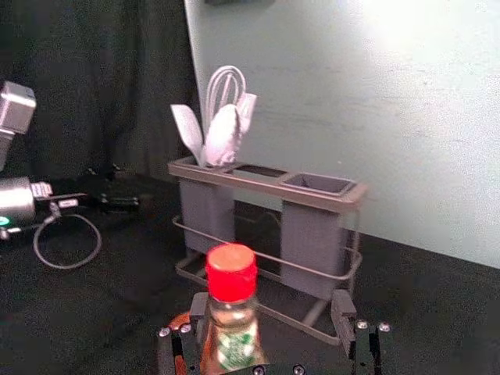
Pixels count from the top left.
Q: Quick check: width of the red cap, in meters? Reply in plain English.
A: Around 0.030 m, I'd say.
